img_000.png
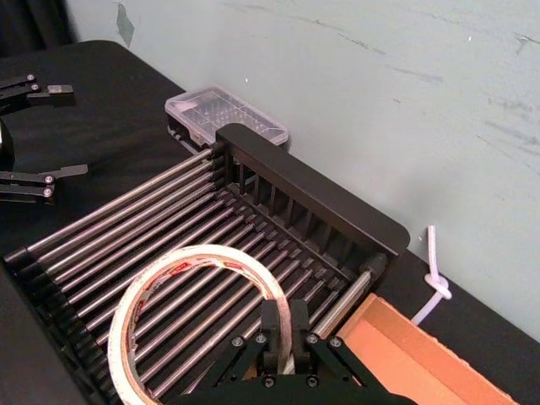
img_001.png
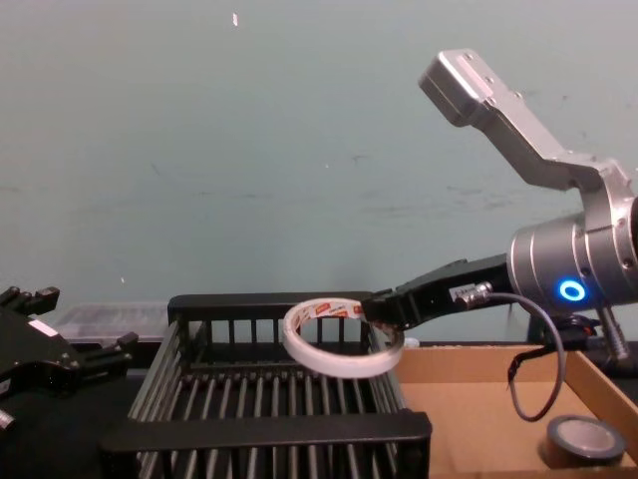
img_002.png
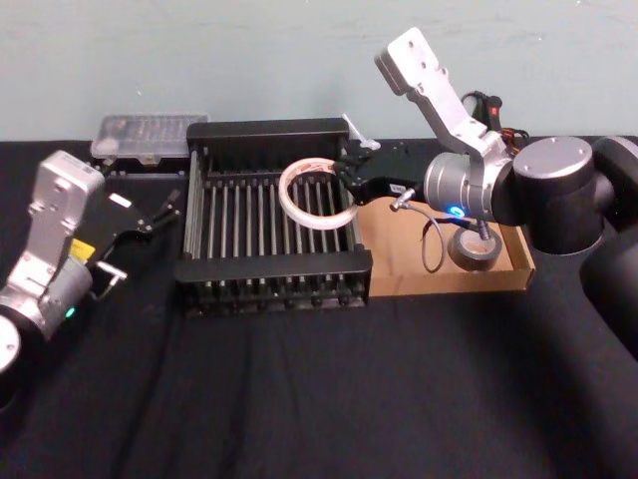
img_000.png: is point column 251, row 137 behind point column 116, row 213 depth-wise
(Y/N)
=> Y
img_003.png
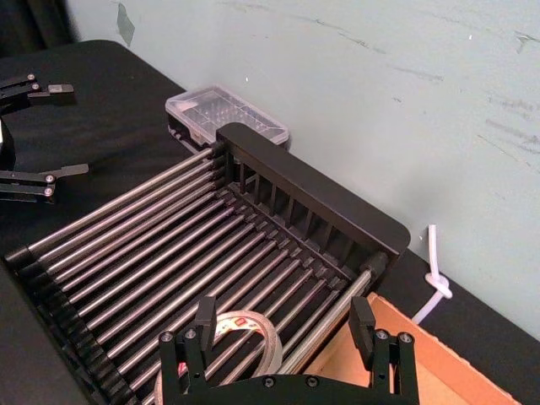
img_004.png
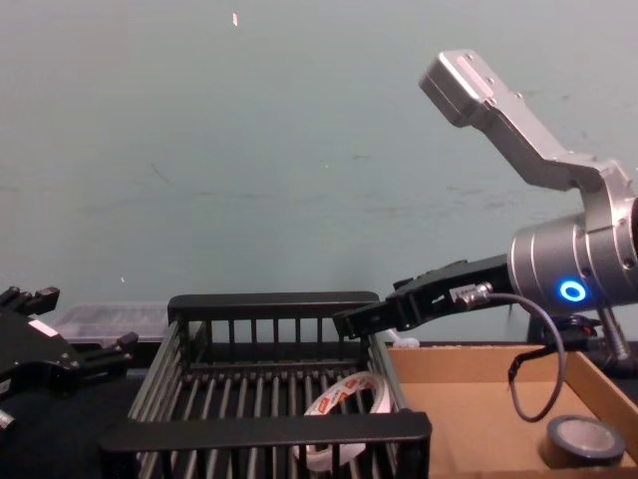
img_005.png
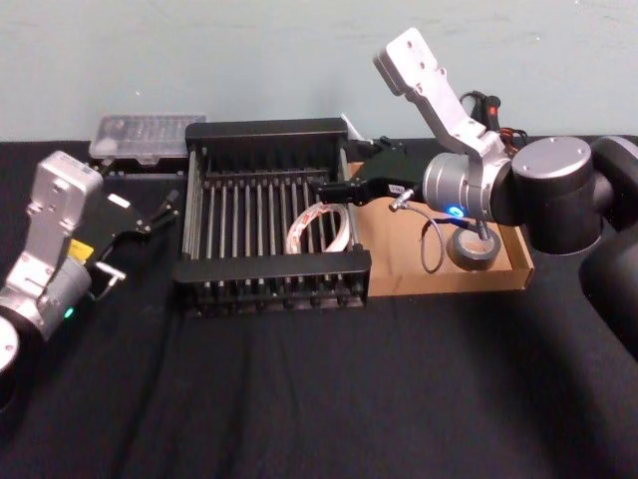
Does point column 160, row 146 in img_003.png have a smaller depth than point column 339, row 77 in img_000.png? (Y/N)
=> N
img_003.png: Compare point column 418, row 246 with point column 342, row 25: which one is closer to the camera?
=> point column 342, row 25
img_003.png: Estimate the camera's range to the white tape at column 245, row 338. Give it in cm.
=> 27.7cm
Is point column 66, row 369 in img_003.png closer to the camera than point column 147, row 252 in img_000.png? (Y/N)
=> Y
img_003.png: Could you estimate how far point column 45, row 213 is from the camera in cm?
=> 36.7cm
